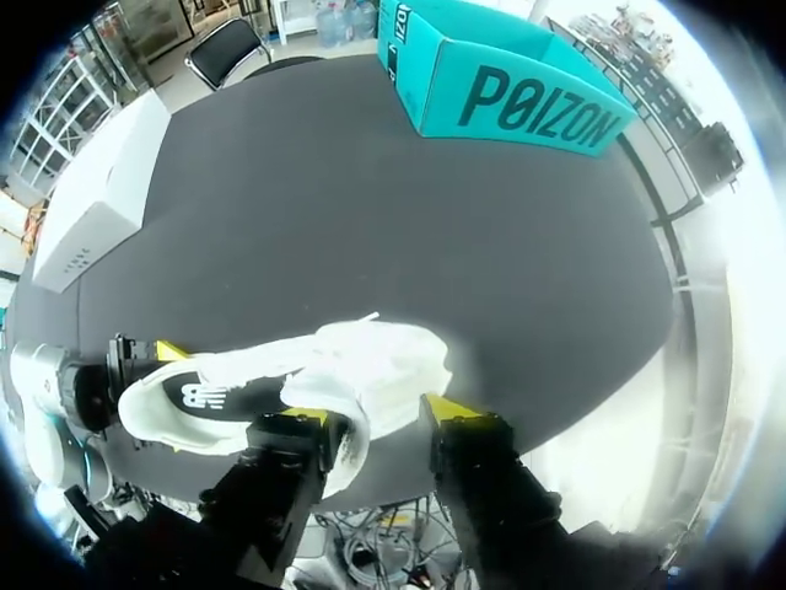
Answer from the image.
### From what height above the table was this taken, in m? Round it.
About 0.25m

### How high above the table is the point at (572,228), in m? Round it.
About 0.00m

